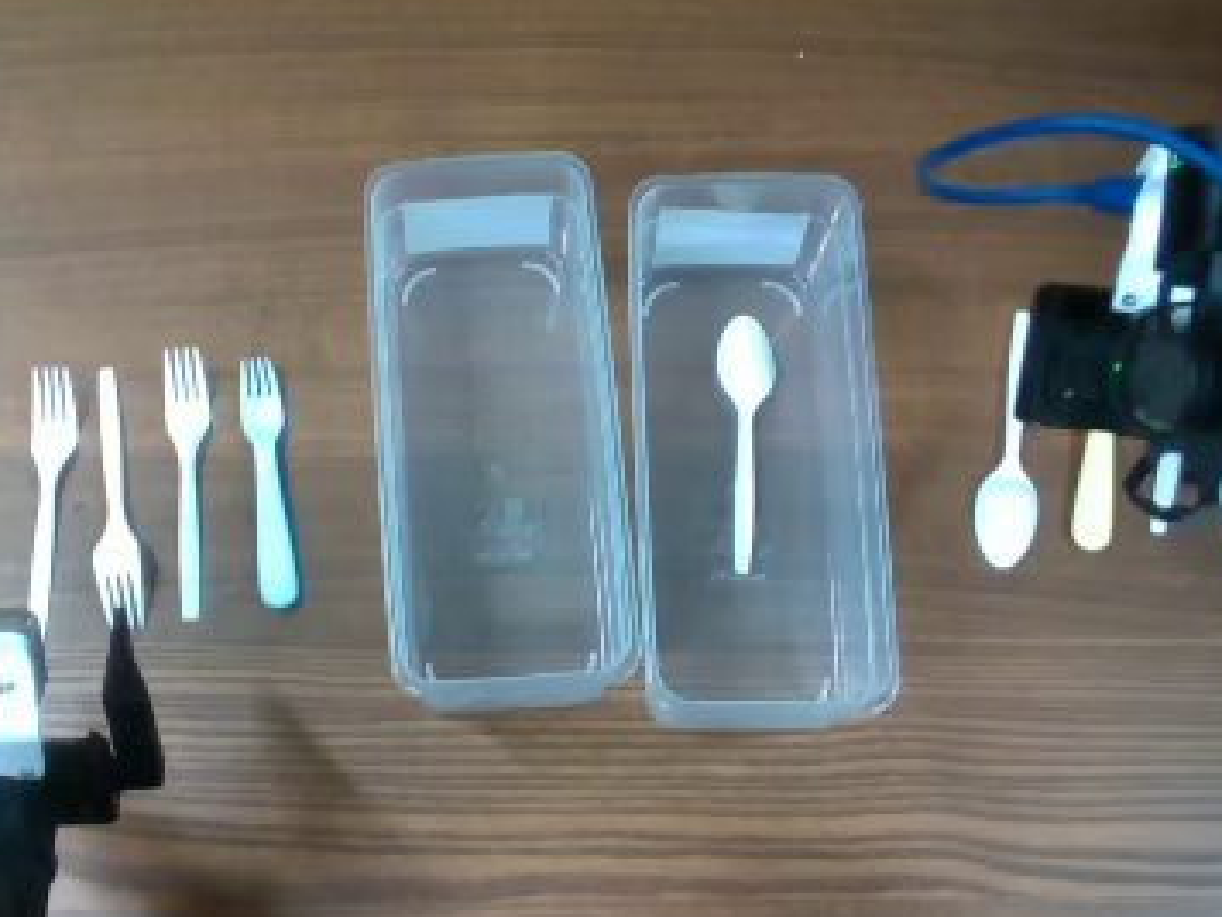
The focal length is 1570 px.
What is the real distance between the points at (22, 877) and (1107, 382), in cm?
53.3
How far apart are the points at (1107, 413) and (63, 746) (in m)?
0.509
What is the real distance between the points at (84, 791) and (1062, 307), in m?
0.511
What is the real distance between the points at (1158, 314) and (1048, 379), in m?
0.064
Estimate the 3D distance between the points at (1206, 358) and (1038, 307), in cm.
19.5
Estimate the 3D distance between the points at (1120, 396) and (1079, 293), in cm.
6.2
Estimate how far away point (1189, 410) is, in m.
0.575
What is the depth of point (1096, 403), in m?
0.742
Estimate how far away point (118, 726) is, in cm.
73.5
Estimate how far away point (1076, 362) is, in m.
0.740
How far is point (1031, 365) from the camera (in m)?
0.763
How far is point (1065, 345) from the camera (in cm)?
74.0
